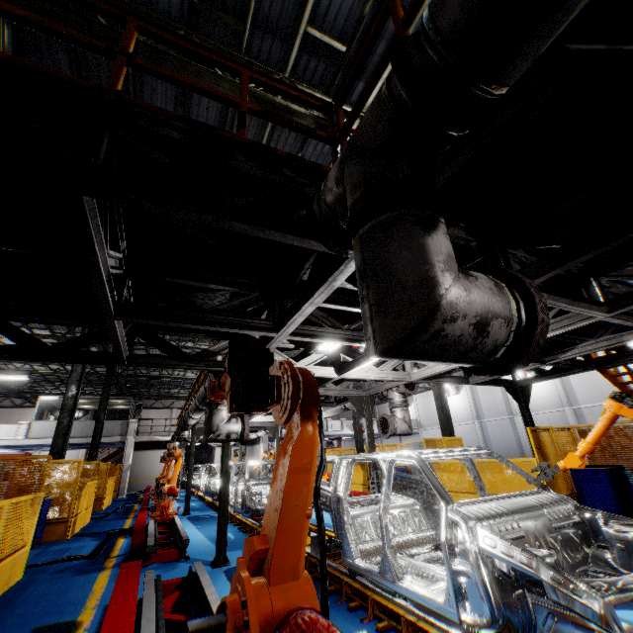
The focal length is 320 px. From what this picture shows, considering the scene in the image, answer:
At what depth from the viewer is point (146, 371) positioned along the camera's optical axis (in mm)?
26281

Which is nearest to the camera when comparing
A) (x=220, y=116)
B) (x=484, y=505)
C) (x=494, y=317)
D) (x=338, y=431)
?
(x=494, y=317)

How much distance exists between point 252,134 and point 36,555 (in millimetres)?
11884

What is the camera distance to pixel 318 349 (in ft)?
21.2

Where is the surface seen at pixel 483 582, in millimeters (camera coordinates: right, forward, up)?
(1338, 2541, -2132)

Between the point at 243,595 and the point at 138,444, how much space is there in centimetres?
3168

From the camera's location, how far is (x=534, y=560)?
2.26m

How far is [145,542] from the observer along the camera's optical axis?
856 cm

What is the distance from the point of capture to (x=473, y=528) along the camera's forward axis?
2.76 m

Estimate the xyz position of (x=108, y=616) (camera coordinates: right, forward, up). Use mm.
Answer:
(-1930, 2934, -2782)

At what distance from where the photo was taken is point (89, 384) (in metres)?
28.4

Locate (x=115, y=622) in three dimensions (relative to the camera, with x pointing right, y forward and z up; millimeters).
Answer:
(-1787, 2811, -2718)

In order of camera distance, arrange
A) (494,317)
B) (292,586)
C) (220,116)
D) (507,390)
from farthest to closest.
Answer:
(507,390) → (220,116) → (292,586) → (494,317)

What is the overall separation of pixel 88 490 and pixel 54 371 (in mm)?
13647

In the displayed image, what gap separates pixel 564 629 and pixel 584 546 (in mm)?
1118

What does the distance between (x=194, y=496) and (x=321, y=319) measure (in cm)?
2147

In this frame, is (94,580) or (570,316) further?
(94,580)

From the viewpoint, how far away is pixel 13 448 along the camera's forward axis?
24141mm

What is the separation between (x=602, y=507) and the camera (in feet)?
24.7

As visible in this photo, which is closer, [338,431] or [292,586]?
[292,586]

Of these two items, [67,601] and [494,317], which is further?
[67,601]

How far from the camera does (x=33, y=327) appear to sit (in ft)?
56.5

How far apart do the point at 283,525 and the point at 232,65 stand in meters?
3.95
